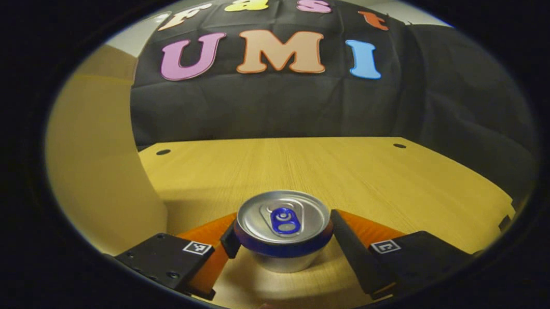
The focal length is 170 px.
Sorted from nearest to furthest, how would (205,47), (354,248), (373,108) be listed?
1. (354,248)
2. (205,47)
3. (373,108)

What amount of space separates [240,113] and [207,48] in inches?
14.96

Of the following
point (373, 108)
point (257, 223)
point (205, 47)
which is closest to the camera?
point (257, 223)

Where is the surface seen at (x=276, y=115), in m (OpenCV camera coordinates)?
(0.004, -0.187, 0.669)

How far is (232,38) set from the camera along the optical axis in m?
0.506

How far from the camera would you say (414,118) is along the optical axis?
0.600m

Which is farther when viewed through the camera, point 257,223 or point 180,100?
point 180,100

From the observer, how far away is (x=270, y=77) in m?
0.598

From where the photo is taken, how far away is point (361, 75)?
604 millimetres

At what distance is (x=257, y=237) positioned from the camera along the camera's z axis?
9.6 cm

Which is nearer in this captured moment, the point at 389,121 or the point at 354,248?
the point at 354,248

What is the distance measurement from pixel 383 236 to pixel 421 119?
89.2 centimetres

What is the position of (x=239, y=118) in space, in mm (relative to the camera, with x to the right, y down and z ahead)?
(-151, -168, 662)

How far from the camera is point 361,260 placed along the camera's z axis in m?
0.068

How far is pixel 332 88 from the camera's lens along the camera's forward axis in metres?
0.632

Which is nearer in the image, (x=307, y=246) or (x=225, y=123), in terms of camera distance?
(x=307, y=246)

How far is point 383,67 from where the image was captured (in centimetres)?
56.1

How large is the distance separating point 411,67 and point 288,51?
62.2 centimetres

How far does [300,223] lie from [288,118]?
2.027 ft

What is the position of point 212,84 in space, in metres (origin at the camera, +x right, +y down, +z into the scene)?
(-0.267, -0.326, 0.590)

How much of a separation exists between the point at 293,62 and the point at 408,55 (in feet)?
1.965

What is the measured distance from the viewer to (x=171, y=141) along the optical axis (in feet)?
2.191

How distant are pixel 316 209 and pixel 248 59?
677 millimetres
